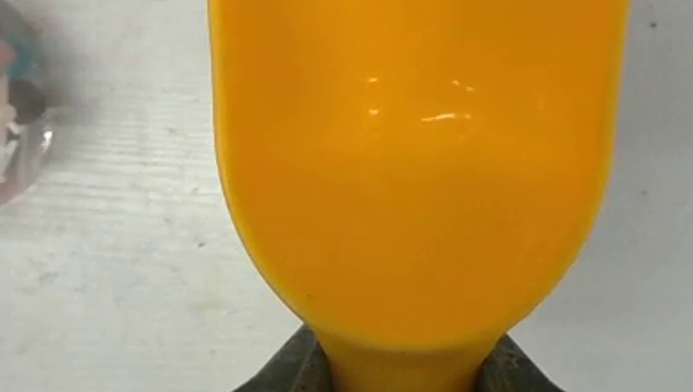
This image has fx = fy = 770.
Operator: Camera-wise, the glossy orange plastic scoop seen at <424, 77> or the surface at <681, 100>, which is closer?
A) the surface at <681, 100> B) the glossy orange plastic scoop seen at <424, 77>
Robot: B)
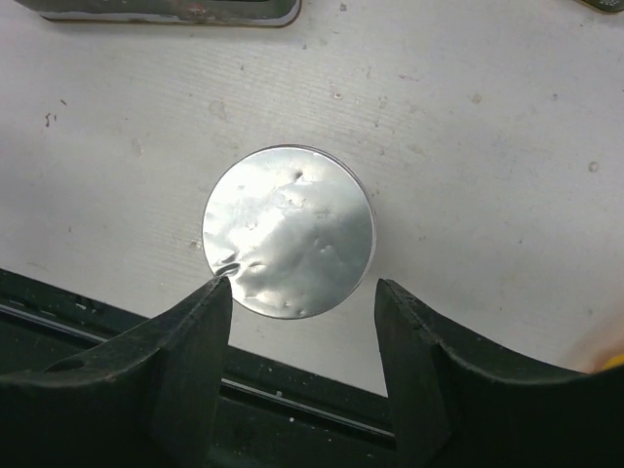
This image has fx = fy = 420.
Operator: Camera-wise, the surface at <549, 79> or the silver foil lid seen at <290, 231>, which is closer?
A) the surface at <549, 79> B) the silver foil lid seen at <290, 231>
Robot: B)
